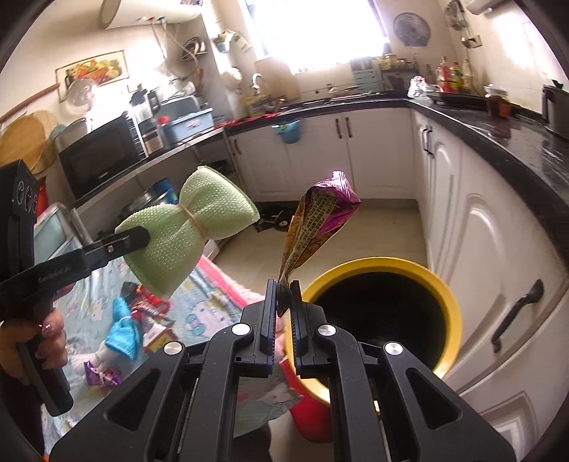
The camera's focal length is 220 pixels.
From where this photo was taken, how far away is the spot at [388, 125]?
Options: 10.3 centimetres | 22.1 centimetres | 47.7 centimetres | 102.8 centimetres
102.8 centimetres
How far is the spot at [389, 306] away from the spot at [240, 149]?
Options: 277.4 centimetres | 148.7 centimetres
148.7 centimetres
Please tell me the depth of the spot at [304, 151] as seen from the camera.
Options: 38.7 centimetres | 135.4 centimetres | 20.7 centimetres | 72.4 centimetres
135.4 centimetres
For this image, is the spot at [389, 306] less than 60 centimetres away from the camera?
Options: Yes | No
Yes
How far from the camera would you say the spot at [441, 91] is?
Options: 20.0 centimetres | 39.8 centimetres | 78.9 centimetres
78.9 centimetres
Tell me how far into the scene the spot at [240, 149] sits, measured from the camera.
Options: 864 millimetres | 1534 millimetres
1534 millimetres
